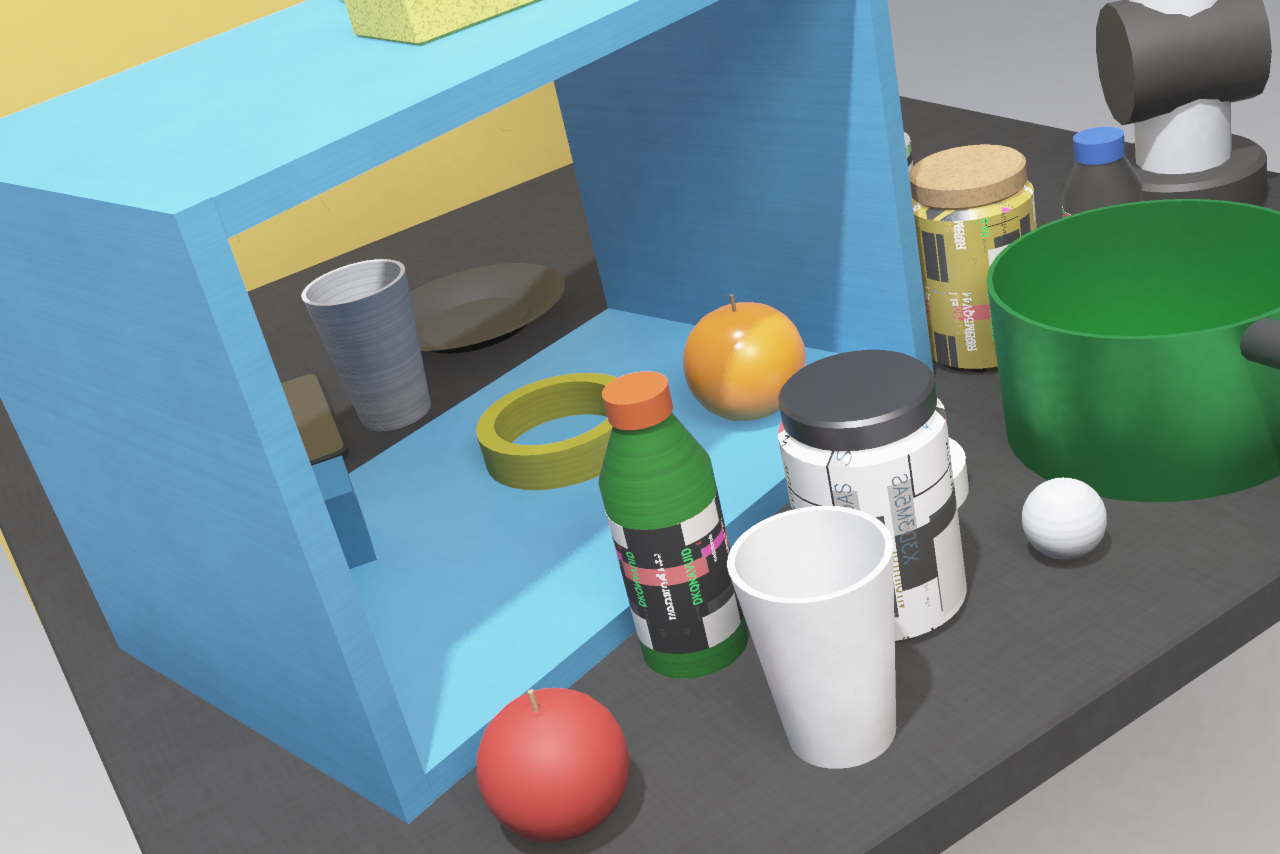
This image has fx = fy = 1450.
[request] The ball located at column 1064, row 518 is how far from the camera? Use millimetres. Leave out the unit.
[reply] 685
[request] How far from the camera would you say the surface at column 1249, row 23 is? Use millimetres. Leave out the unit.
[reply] 944
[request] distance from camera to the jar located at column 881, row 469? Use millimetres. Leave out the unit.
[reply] 628
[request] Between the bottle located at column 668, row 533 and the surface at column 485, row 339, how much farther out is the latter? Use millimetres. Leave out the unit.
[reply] 391
